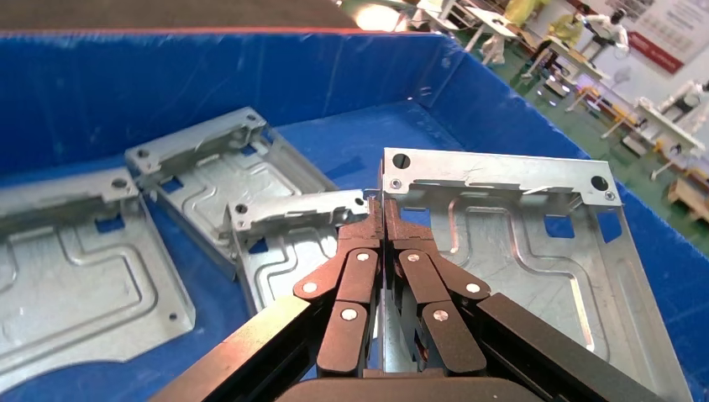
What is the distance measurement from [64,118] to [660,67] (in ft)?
17.59

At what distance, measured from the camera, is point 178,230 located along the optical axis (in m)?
0.25

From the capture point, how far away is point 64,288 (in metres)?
0.20

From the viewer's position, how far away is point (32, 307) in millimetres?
189

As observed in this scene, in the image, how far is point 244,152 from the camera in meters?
0.31

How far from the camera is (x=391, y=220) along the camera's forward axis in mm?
142

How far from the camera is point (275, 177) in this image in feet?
1.00

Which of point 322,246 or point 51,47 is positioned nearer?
point 51,47

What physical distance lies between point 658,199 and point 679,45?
65.63 inches

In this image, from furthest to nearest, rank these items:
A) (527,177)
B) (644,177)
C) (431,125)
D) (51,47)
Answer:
(644,177) → (431,125) → (51,47) → (527,177)

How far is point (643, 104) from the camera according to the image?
405.0 centimetres

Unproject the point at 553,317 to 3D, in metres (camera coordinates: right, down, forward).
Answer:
(0.089, 0.052, 0.162)

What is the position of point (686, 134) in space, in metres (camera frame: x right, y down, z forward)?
(3.632, -0.730, 3.942)

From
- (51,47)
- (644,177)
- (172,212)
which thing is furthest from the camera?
(644,177)

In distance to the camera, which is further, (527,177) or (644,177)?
(644,177)

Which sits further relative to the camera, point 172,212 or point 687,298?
point 687,298

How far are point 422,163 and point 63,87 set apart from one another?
216 mm

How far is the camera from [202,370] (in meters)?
0.07

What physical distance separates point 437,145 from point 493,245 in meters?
0.27

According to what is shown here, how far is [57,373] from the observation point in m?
0.18

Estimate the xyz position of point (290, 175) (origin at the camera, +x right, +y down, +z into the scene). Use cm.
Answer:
(-5.4, -2.1, 30.7)

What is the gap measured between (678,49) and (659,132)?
87.4 cm

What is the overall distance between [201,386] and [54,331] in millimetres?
172
